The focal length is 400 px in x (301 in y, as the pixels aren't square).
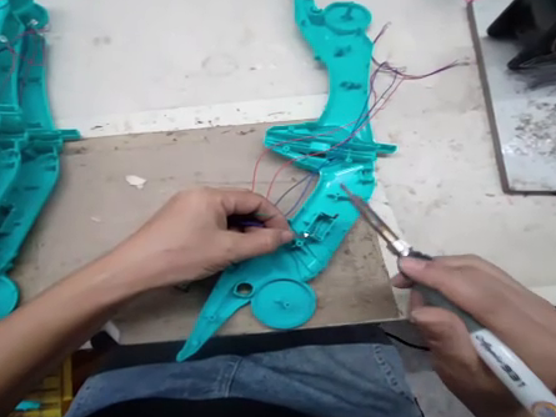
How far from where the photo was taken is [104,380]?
1.321 feet

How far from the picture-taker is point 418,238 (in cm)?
31.3

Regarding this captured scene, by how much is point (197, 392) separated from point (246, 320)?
163 millimetres

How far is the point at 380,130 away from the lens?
333 mm

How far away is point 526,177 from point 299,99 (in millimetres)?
195

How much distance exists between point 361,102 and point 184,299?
0.245 m

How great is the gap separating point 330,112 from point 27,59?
266 mm

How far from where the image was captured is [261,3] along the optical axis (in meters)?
0.361

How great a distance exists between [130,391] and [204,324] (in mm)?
184

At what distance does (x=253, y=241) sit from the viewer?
0.246 meters

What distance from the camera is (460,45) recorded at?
0.355 meters

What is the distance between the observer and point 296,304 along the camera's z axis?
0.965ft

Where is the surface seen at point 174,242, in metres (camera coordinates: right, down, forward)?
(-0.058, 0.024, 0.221)

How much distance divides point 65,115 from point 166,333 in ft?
0.812

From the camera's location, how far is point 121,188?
0.312m

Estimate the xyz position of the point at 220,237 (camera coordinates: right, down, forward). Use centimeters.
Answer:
(-3.4, 2.2, 23.5)

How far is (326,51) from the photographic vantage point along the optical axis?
0.334 m

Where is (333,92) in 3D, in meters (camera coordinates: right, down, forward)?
(0.045, -0.126, 0.323)
